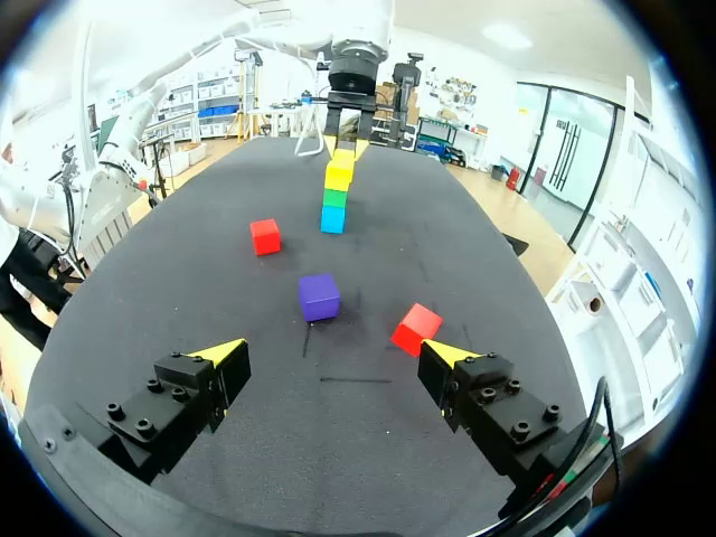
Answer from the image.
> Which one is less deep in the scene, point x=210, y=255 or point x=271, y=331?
Going with point x=271, y=331.
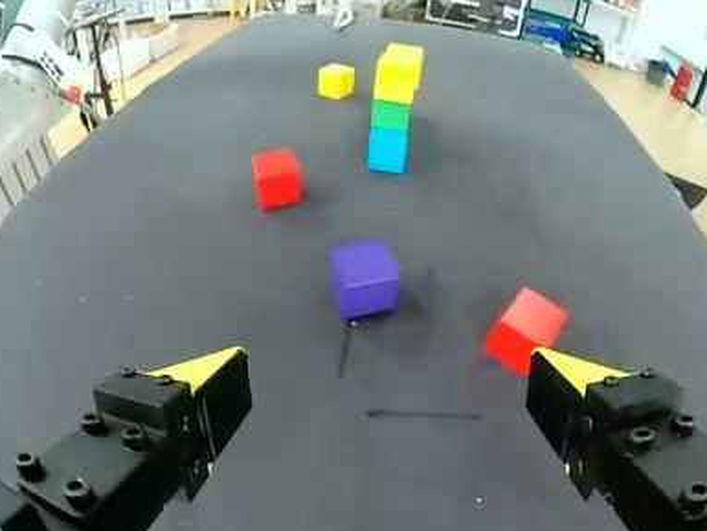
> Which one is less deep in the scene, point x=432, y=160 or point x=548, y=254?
Going with point x=548, y=254.
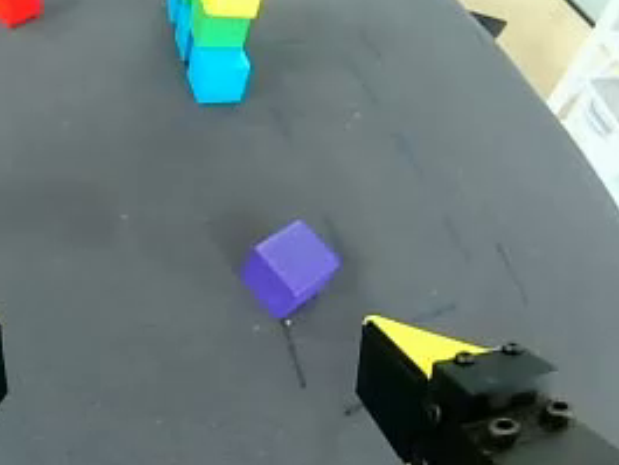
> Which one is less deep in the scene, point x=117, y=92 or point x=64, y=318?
Going with point x=64, y=318.
